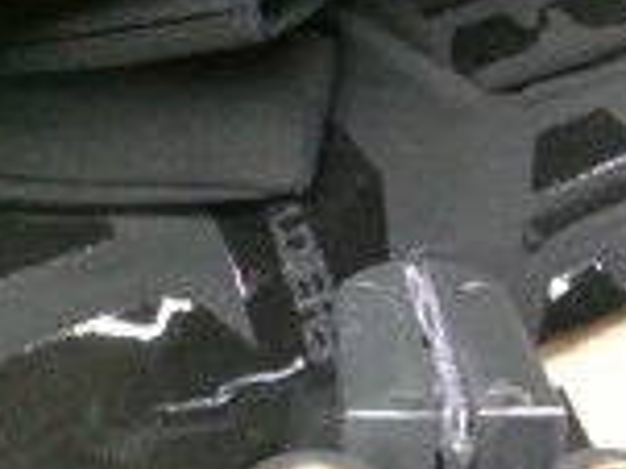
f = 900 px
Depth reading at the spot at (10, 205), in centimeters?
Answer:
15.6
How far from the camera would you say the spot at (72, 255) is, in centimeters?
Answer:
15.1
At what distance from the camera does the spot at (313, 109) appear, in centimeters?
Answer:
16.3
Given 30 centimetres, is the spot at (205, 76) nearer the camera than that?
Answer:
Yep
distance from the spot at (313, 109) to the spot at (230, 217), in centimeters?
Answer:
2.6
